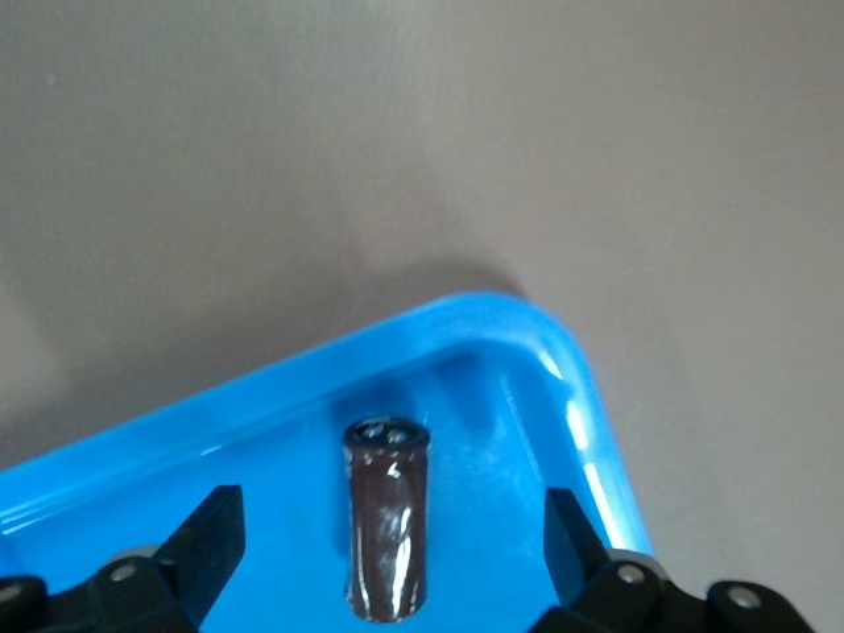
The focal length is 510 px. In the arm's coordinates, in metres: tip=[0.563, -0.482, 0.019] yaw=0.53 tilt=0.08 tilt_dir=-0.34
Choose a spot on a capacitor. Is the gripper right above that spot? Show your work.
Capacitor: pixel (385, 518)
Spot straight below the gripper: (394, 515)
Error right in the picture ≈ -0.002 m
Error up in the picture ≈ 0.000 m
Picture right, in the arm's axes = (cos(yaw), sin(yaw)) = (cos(0.53), sin(0.53)) = (0.863, 0.506)
Picture up, in the arm's axes = (-sin(yaw), cos(yaw)) = (-0.506, 0.863)
Move = error right × picture right + error up × picture up = -0.002 × (0.863, 0.506) + 0.000 × (-0.506, 0.863) = (-0.002, -0.001) m
Goal = tip + move = (0.563, -0.482) + (-0.002, -0.001) = (0.561, -0.483) m
Distance to move = √((-0.002)² + (-0.001)²) = 0.002 m
Lined up (within 0.02 m)? 0.002 < 0.02, so yes
